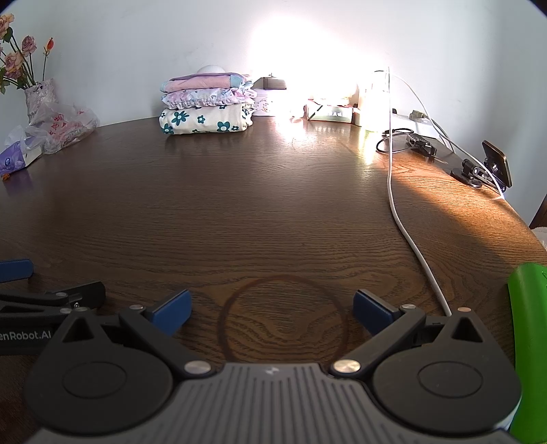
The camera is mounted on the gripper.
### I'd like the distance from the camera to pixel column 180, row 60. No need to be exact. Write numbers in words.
Five hundred forty millimetres.

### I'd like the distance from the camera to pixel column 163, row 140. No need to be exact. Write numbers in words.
Four hundred thirty-four millimetres.

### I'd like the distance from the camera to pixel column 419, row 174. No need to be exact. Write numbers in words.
Three hundred twenty-three millimetres.

